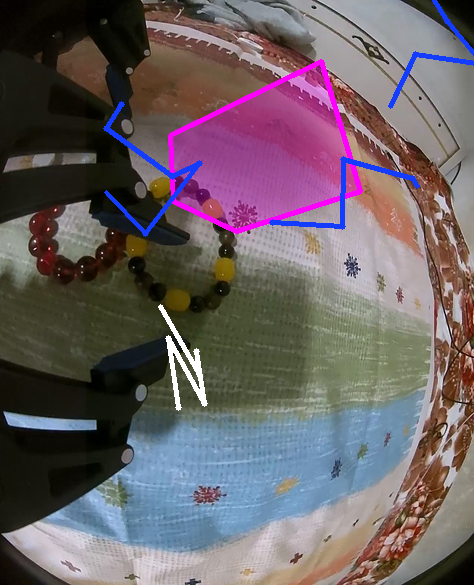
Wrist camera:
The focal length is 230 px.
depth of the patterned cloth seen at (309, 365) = 15cm
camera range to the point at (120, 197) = 7cm
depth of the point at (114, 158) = 6cm
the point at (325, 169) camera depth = 21cm
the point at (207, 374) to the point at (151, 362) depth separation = 4cm
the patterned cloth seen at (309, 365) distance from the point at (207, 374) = 8cm
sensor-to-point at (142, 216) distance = 8cm
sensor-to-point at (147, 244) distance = 12cm
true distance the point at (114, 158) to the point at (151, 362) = 8cm
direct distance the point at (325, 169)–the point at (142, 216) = 22cm
